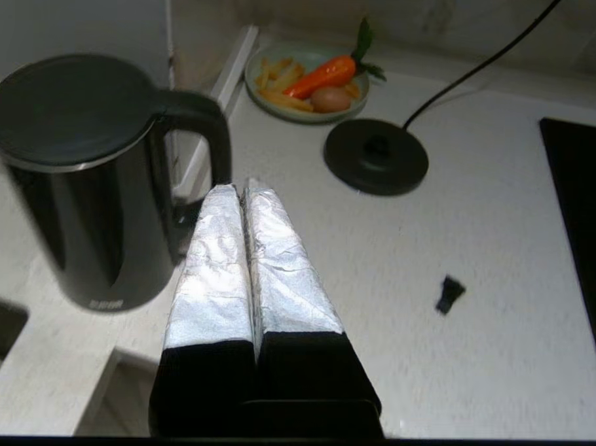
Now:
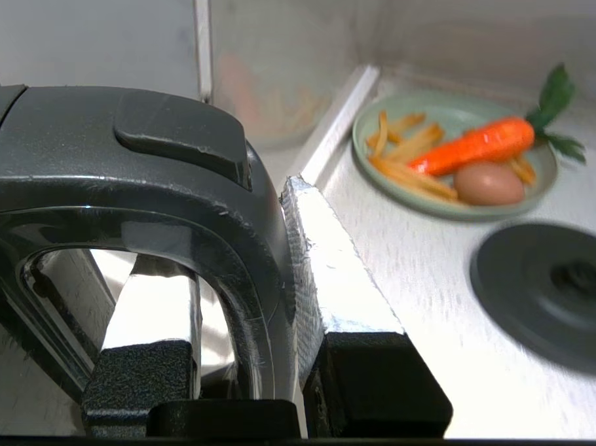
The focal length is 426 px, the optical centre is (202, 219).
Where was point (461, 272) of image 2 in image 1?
[318, 154]
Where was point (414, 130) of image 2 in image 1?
[285, 69]
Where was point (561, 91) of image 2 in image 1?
[367, 35]
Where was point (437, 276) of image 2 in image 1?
[305, 158]
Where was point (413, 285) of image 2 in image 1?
[292, 165]
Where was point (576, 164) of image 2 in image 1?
[381, 82]
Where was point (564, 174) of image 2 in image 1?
[373, 88]
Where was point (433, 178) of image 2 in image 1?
[298, 99]
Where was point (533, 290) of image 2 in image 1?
[355, 156]
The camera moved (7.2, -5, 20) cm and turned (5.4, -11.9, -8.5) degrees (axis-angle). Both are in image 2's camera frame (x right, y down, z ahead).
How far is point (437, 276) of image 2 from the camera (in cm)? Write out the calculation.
In image 1: (305, 158)
Lens distortion: small
Corrected for the turn = (305, 158) rotated by (-5.4, 11.9, 8.5) degrees = (409, 219)
Disparity in y = 219 - 276 = -57 px
Pixels from centre = 219 - 219 = 0 px
Depth = (focal length * move down - pixels from centre * move ahead) / disparity = (426 * (-5) - 0 * 20) / (-57) = (-2130 - 0) / (-57) = -2130 / (-57) = 37.4 cm
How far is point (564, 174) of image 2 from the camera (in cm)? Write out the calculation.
In image 1: (373, 88)
Lens distortion: small
Corrected for the turn = (373, 88) rotated by (-5.4, 11.9, 8.5) degrees = (498, 154)
Disparity in x = 498 - 564 = -66 px
Pixels from centre = 498 - 202 = 296 px
Depth = (focal length * move right - pixels from centre * move ahead) / disparity = (426 * 7.2 - 296 * 20) / (-66) = (3067.2 - 5920) / (-66) = -2852.8 / (-66) = 43.2 cm
